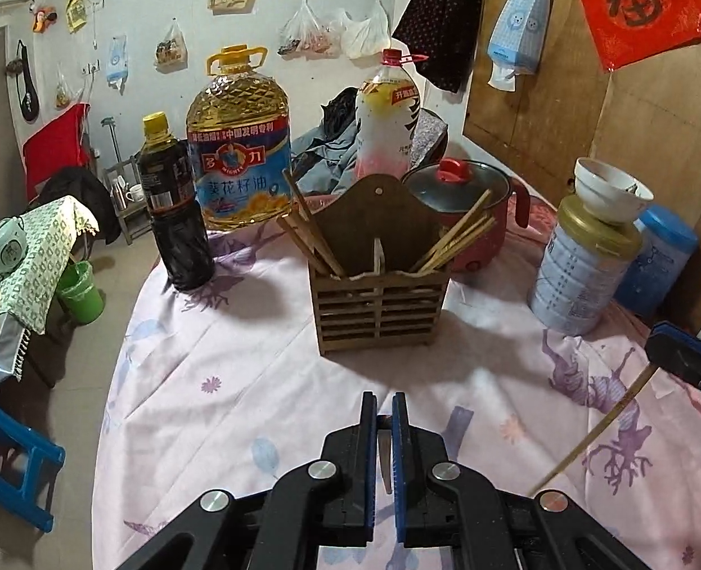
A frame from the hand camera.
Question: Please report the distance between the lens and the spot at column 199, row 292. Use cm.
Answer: The depth is 49.8 cm.

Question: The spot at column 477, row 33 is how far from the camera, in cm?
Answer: The spot at column 477, row 33 sits about 96.3 cm away.

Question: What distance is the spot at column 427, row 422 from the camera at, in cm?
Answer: I'd say 34.4 cm.

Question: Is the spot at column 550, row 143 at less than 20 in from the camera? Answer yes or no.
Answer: no

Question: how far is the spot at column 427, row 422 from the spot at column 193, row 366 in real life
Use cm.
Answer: Roughly 29.0 cm in a straight line.

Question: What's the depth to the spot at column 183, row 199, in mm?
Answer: Somewhere near 428 mm.

